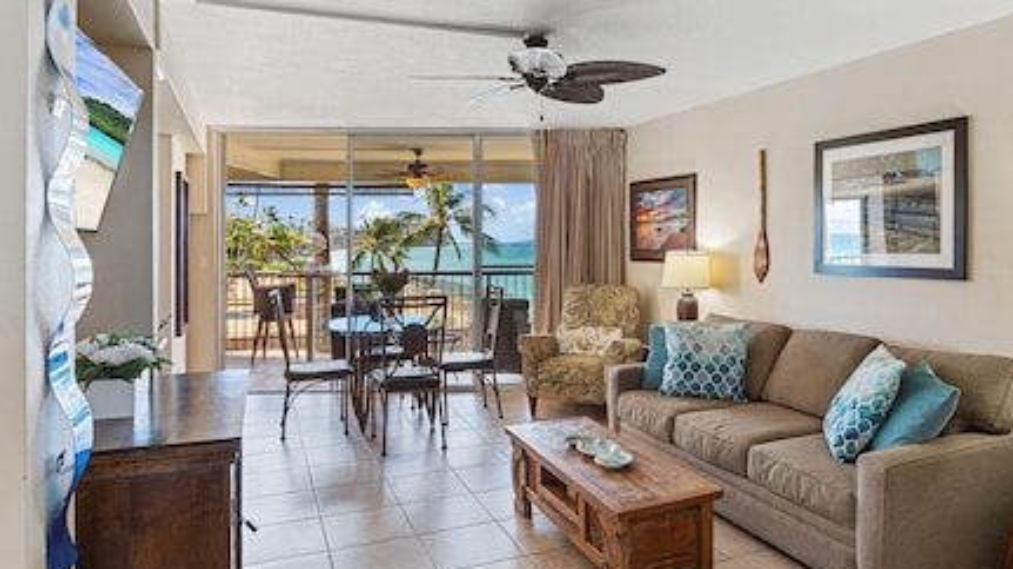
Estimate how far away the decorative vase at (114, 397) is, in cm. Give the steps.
Edge pixels: (86, 396), (150, 394)
True size ~ 19.2 cm
Size in the image = sqrt((150 - 86)**2 + (396 - 394)**2) = 64 px
Focal length ~ 670 px
Distance = focal length * true size / size in the image = 670 * 19.2 / 64 = 201.0 cm
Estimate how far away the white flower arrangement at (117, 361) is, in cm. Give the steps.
Edge pixels: (75, 370), (167, 357)
True size ~ 23.6 cm
Size in the image = sqrt((167 - 75)**2 + (370 - 357)**2) = 93 px
Distance = focal length * true size / size in the image = 670 * 23.6 / 93 = 170.0 cm
